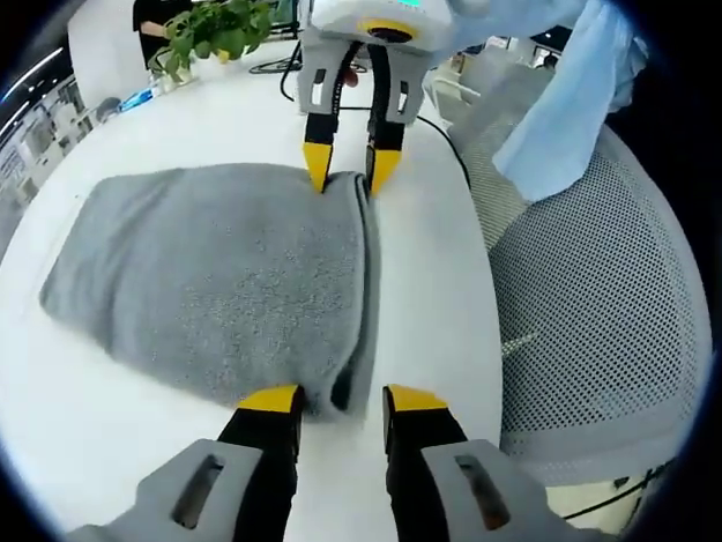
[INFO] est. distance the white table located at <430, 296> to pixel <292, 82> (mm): 499
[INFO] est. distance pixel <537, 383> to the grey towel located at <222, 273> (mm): 234
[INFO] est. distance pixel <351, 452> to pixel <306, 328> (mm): 75
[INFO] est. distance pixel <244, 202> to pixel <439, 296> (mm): 162
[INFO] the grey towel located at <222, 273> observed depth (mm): 141
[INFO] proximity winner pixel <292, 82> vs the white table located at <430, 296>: white table located at <430, 296>
